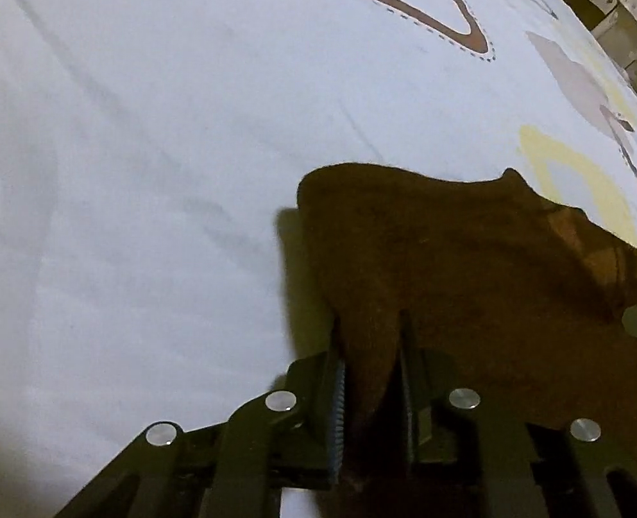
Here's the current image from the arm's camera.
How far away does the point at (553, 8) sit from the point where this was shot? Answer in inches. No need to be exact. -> The depth is 26 inches.
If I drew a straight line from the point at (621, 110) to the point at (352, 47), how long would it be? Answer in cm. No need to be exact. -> About 61 centimeters apart.
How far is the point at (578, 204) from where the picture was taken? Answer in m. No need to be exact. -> Looks like 0.26 meters.
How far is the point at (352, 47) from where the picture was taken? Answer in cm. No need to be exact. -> I'd estimate 21 centimeters.
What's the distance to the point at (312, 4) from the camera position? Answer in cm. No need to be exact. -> 21 centimeters or so.
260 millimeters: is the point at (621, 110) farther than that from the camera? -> Yes
